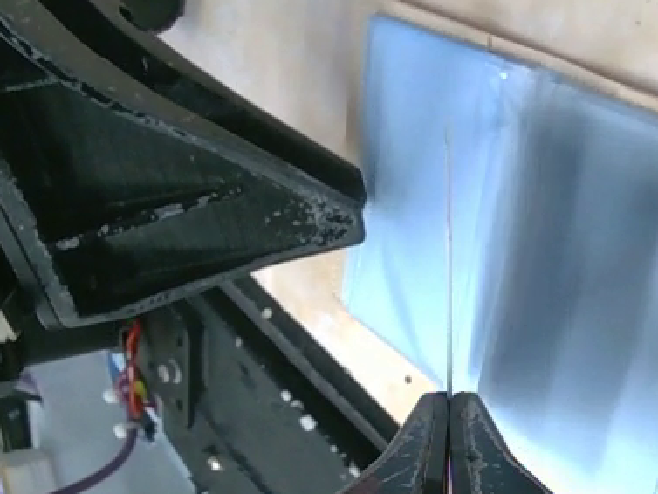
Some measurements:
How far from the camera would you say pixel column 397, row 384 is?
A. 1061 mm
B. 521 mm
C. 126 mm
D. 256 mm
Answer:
D.
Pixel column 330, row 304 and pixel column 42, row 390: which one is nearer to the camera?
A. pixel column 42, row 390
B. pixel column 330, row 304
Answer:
B.
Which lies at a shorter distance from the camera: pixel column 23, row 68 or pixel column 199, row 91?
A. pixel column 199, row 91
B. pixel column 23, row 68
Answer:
B.
